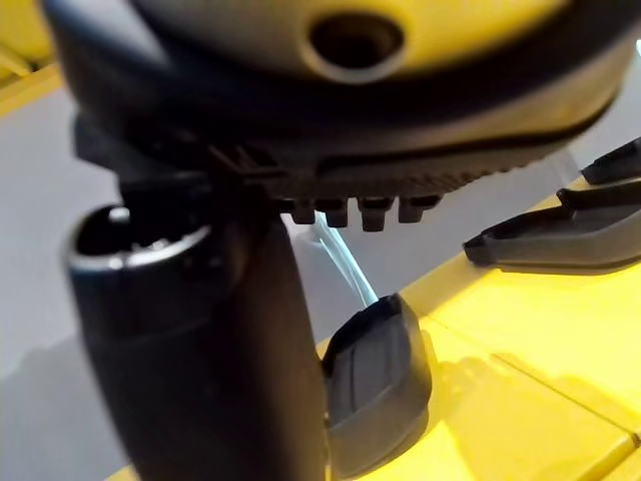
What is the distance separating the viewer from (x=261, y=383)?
0.063 m

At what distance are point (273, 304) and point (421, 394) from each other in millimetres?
198

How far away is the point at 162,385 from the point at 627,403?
0.660 feet

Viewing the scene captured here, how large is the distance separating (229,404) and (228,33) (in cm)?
6.3

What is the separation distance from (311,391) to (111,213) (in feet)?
0.204

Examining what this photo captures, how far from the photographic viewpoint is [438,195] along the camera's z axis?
85mm

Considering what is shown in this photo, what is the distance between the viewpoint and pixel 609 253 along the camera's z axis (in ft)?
0.783

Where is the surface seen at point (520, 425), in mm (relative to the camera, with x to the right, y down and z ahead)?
(106, 98, 166)

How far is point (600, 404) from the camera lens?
5.89 inches

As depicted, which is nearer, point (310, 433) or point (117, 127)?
point (117, 127)

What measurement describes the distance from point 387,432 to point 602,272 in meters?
0.215

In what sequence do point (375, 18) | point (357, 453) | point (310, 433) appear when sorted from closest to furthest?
1. point (375, 18)
2. point (310, 433)
3. point (357, 453)

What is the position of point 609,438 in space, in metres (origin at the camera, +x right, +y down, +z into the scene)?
(0.128, 0.087, 0.133)

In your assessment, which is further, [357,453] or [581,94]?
[357,453]

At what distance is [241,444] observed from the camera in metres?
0.062

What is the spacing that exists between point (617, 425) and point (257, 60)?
0.203 meters

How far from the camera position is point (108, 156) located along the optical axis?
61mm

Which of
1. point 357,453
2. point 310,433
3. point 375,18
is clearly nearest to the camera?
point 375,18

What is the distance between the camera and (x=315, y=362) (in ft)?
0.295

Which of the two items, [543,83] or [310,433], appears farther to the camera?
[310,433]

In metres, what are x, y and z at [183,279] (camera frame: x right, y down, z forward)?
(-0.024, 0.006, 0.051)

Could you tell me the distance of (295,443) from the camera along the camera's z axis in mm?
72

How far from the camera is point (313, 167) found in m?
0.060
